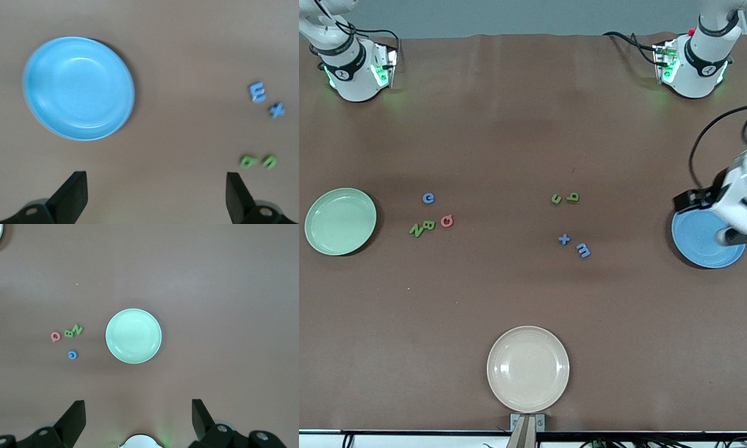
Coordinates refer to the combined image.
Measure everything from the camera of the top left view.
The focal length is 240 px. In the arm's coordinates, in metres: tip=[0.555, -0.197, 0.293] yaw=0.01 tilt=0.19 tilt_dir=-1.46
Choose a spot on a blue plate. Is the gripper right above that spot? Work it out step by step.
Blue plate: at (79, 89)
Going straight down, the gripper lands at: (162, 85)
Offset right in the image ≈ -0.160 m
Offset up in the image ≈ -0.002 m
Image right, in the arm's axes = (cos(yaw), sin(yaw)) = (cos(0.01), sin(0.01)) = (1.000, 0.010)
Image up, in the arm's axes = (-sin(yaw), cos(yaw)) = (-0.010, 1.000)
Move = offset right × image right + offset up × image up = -0.160 × (1.000, 0.010) + (-0.002) × (-0.010, 1.000) = (-0.160, -0.004) m
Goal = tip + move = (0.555, -0.197) + (-0.160, -0.004) = (0.395, -0.201) m
Length of the move = √((-0.160)² + (-0.004)²) = 0.160 m
Lined up (within 0.02 m)? 0.160 ≥ 0.02, so no
